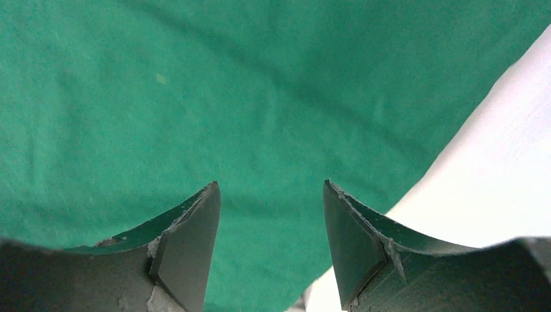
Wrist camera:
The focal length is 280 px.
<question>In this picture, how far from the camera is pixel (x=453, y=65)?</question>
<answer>around 0.203 meters</answer>
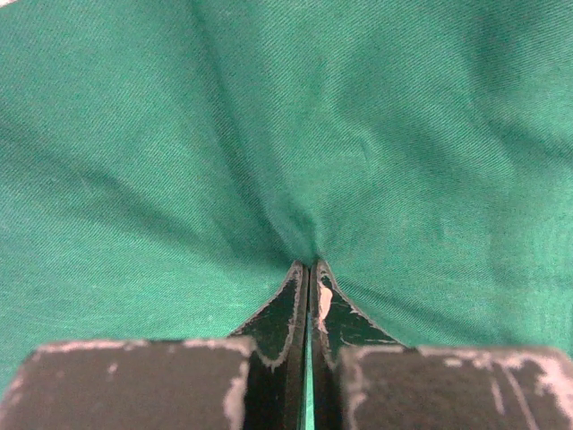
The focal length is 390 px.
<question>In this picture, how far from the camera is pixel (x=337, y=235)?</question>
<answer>around 0.141 meters</answer>
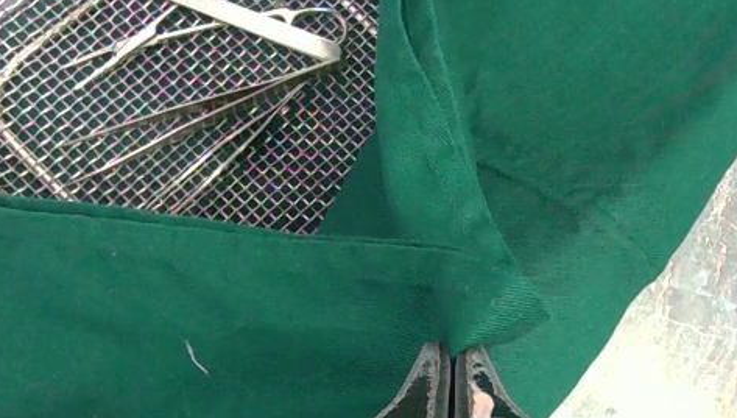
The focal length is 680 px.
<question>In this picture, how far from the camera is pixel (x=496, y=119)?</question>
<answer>around 0.285 meters</answer>
